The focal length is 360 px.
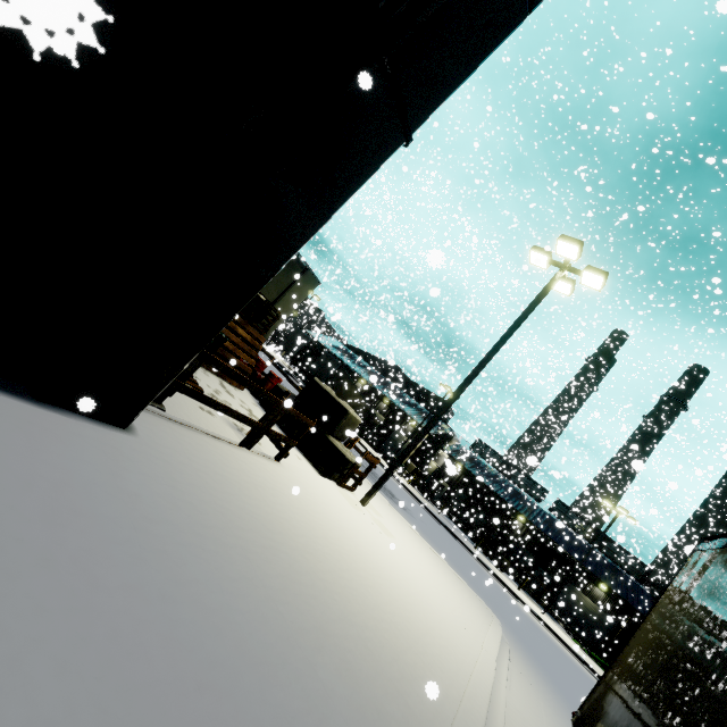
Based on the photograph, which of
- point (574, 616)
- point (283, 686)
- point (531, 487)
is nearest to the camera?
point (283, 686)

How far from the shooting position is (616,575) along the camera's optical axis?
119ft

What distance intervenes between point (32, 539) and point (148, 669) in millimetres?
1056

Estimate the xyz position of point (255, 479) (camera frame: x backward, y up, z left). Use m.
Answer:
(-5.81, -1.86, 1.73)

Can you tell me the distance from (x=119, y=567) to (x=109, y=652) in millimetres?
619

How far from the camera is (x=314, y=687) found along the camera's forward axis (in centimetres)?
298

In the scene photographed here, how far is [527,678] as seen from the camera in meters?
9.55

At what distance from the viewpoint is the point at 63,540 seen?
7.84ft

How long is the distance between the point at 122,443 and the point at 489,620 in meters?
11.2

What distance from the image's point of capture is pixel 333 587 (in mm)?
4746

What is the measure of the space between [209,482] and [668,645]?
17.1 feet

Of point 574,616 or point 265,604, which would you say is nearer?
point 265,604

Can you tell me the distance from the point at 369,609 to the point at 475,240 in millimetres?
6834

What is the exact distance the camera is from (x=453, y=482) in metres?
47.6

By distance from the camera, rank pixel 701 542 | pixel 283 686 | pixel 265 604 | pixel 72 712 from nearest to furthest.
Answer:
pixel 72 712
pixel 283 686
pixel 265 604
pixel 701 542

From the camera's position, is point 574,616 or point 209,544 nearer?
point 209,544

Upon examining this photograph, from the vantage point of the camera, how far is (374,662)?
3.97 m

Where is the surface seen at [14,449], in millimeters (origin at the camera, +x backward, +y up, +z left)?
(-2680, -632, 2575)

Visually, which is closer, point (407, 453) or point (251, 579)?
point (251, 579)

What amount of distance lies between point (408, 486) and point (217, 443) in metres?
28.5

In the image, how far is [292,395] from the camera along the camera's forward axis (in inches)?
487

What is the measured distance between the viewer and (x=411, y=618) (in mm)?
5977

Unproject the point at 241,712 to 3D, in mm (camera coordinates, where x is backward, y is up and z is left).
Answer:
(-2314, -2224, 778)
